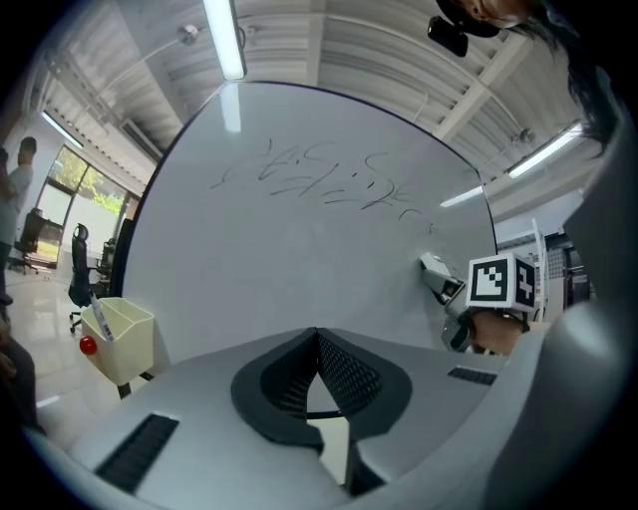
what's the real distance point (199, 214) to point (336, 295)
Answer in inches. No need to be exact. roughly 11 inches
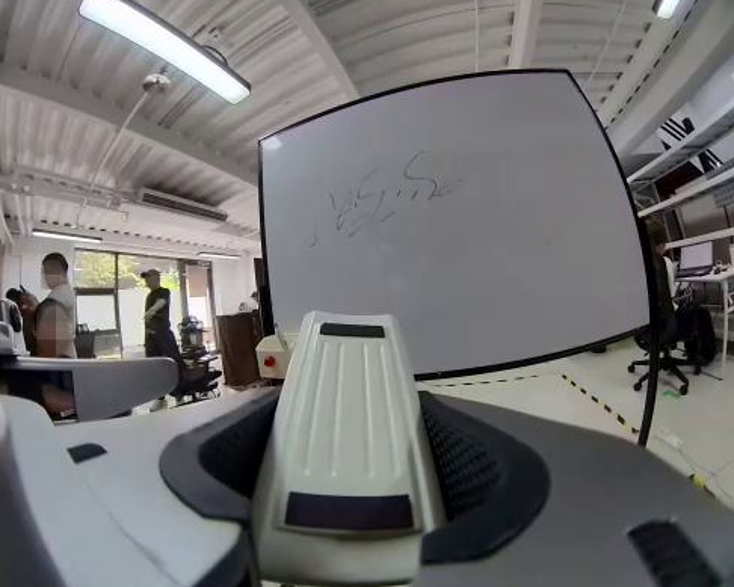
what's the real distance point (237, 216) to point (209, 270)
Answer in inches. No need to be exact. roughly 55 inches
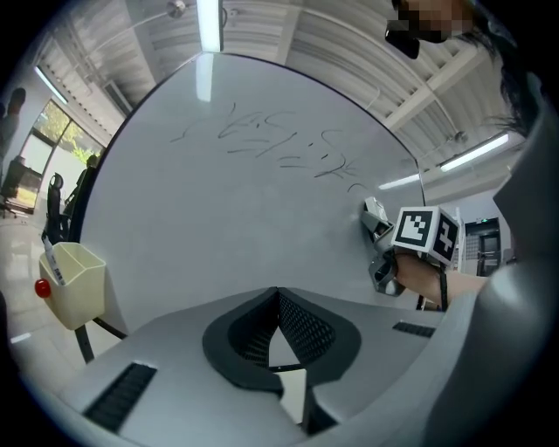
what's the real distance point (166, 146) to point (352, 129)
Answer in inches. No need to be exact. roughly 20 inches
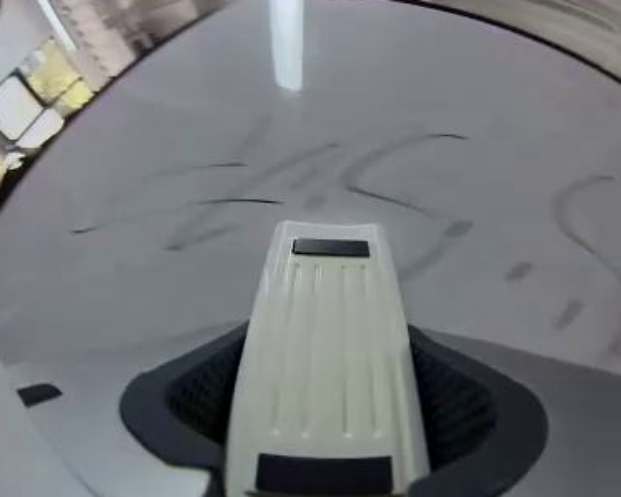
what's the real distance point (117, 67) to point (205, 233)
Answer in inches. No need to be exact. roughly 138 inches
